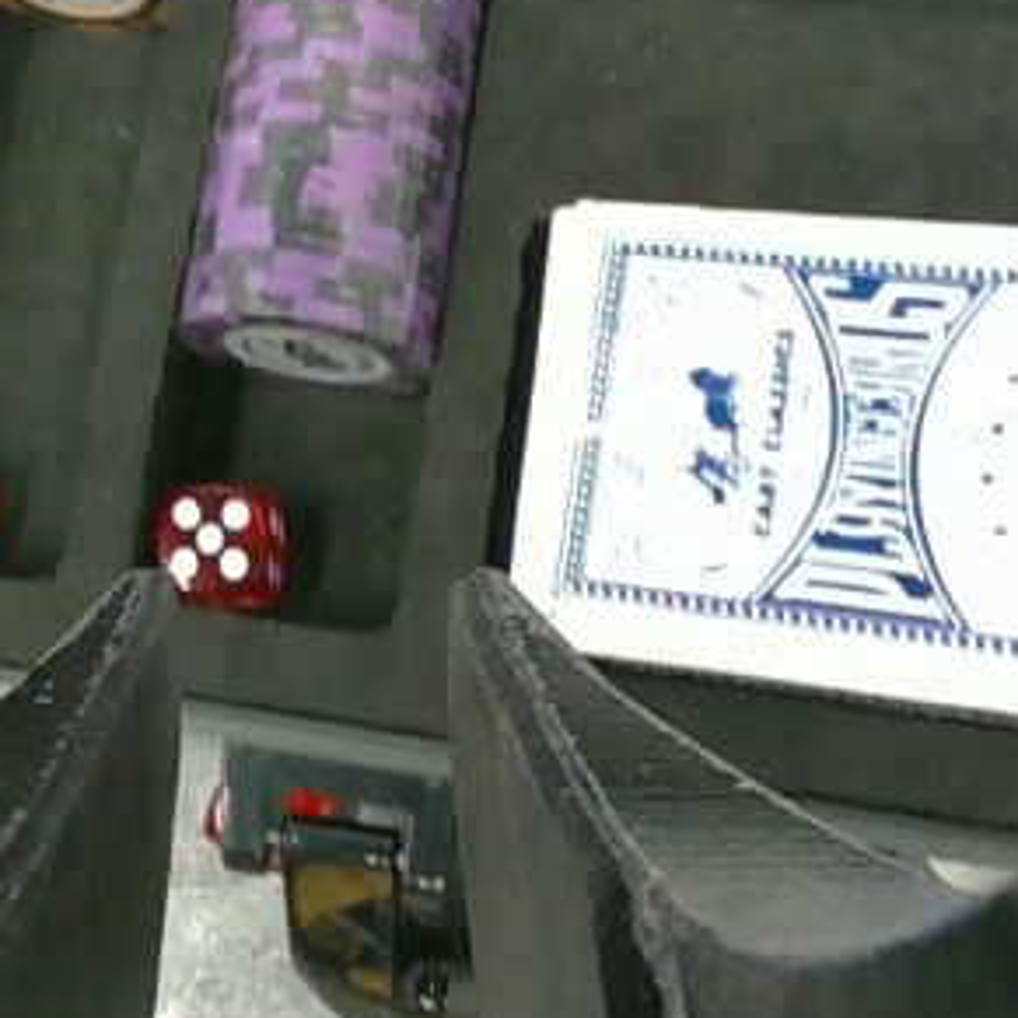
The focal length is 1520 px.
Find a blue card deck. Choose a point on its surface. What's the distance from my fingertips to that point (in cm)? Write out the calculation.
Where the fingertips would meet: pixel (312, 598), depth ≈ 15.0 cm
Blue card deck: pixel (883, 460), depth ≈ 20.3 cm
Ahead = object depth − fingertip depth = 20.3 − 15.0 = 5.3 cm
Right of the fingertips ≈ 7.6 cm
Down from the fingertips ≈ -1.2 cm
Distance = √(ahead² + right² + down²) = √(5.3² + 7.6² + (-1.2)²) = 9.3 cm
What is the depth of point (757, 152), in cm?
22.8
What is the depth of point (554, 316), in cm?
22.1
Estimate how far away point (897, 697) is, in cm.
19.6
